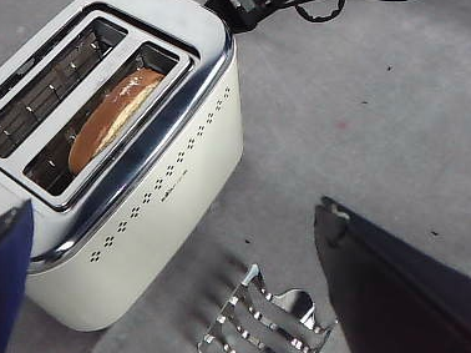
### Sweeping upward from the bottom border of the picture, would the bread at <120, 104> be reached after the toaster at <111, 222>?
Yes

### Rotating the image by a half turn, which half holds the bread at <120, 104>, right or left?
Right

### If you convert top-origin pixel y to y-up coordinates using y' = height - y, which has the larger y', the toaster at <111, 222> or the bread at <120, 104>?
The bread

